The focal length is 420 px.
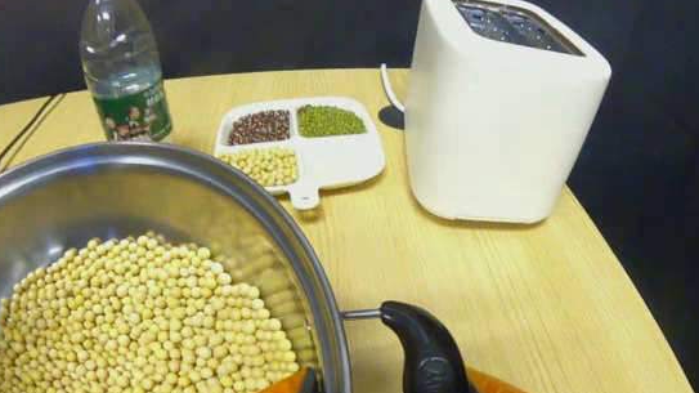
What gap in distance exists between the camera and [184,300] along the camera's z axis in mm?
214

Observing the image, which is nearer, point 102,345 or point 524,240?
point 102,345

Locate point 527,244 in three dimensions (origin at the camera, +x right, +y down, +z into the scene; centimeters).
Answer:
(14.0, 4.1, 31.1)

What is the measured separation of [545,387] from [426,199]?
0.181 metres

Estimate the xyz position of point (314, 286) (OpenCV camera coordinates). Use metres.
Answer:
(-0.012, 0.036, 0.147)

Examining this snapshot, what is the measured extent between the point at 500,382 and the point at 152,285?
192 mm

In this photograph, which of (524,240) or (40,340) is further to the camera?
(524,240)

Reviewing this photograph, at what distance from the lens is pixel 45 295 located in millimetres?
207

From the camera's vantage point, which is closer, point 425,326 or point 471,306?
point 425,326

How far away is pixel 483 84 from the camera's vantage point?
25.3 centimetres

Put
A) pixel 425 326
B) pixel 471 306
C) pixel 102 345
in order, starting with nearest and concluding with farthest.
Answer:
pixel 425 326
pixel 102 345
pixel 471 306

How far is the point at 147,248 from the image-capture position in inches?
9.43

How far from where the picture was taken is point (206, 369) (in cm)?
18.3

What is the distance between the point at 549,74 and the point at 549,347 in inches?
7.72

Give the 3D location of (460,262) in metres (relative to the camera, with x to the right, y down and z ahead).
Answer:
(0.080, 0.053, 0.295)

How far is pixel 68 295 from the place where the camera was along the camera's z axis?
0.689 feet

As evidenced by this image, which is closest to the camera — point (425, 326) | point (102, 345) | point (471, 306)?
point (425, 326)

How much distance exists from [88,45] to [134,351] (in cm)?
23.3

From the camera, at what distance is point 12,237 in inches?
8.28

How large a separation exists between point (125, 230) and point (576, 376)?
0.989 feet

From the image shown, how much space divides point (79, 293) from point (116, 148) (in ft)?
0.329

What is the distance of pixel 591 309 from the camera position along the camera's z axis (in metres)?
0.255

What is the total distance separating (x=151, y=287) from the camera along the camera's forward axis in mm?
220
